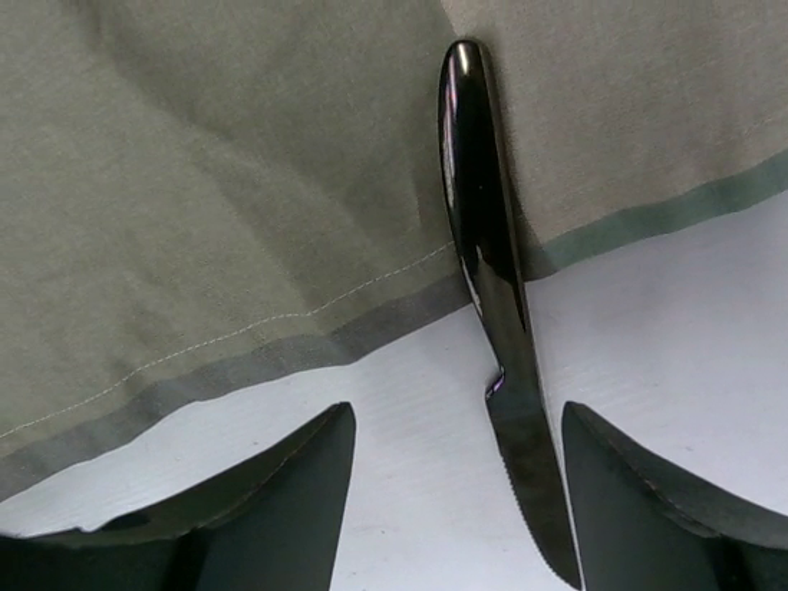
Along the line the hand is pointing, how far ahead of the fingertips does the knife at (477, 185) lie, in mm?
Answer: 43
